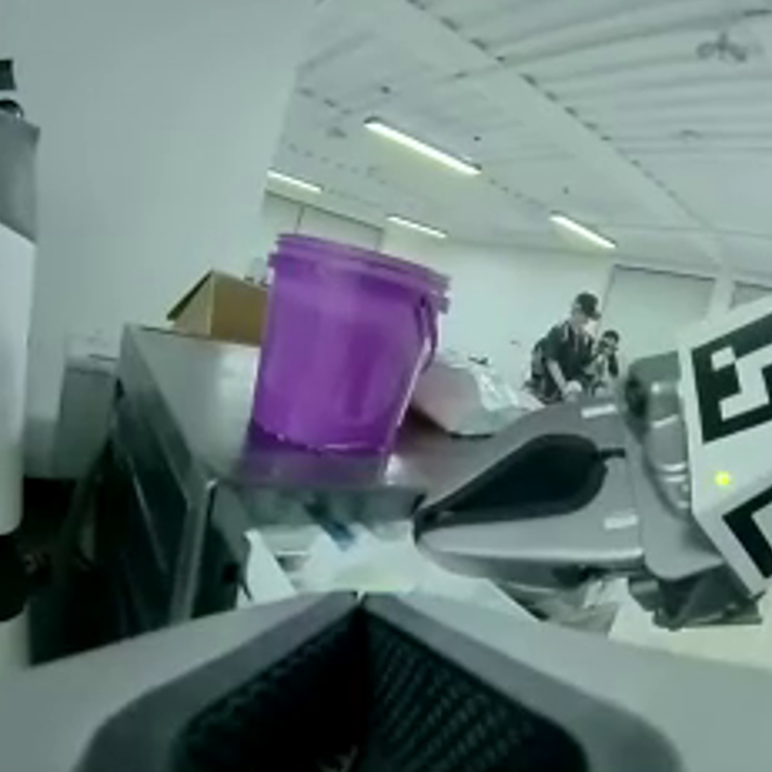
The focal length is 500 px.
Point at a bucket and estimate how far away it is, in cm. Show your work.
Position in the image: (349, 349)
Edge pixels: (263, 340), (432, 360)
Size in pixels = sqrt((432 - 263)^2 + (360 - 340)^2) = 170 px
Actual size ≈ 14.5 cm
Depth = focal length * actual size / size in pixels = 500 * 14.5 / 170 = 42.6 cm
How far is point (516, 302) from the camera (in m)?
6.226
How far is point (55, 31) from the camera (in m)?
1.214
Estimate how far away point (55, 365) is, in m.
1.481
